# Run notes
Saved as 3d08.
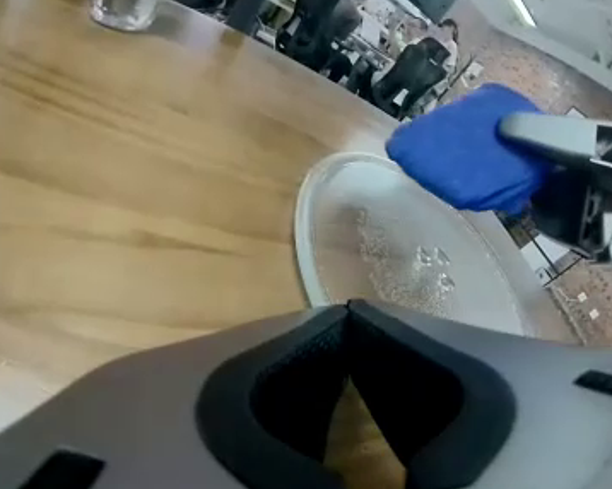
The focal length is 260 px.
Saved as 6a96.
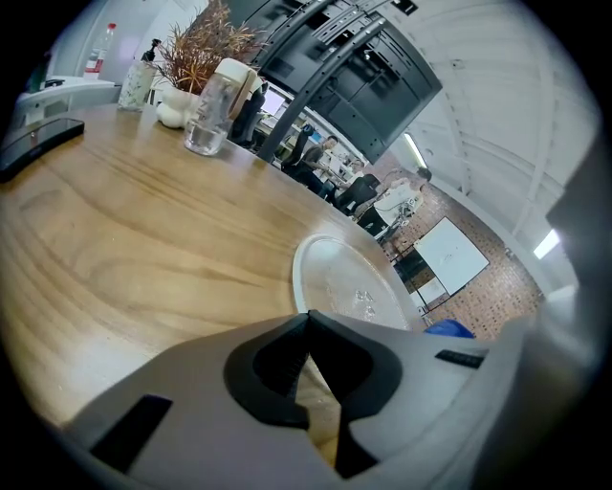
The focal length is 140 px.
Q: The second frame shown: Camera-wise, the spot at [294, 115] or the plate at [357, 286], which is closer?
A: The plate at [357, 286].
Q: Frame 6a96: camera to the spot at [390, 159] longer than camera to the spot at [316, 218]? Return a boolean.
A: True
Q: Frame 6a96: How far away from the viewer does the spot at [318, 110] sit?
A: 46.9 cm.
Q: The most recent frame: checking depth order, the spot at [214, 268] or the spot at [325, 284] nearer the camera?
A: The spot at [214, 268].
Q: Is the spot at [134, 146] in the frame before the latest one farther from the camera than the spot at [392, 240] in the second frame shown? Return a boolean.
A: False
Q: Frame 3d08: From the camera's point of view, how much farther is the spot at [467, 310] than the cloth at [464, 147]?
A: 2.7 cm.
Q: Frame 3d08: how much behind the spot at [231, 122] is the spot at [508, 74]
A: 237.5 cm.
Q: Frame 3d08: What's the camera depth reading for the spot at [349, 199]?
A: 19.4 cm.
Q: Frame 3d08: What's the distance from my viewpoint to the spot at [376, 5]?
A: 224.5 cm.
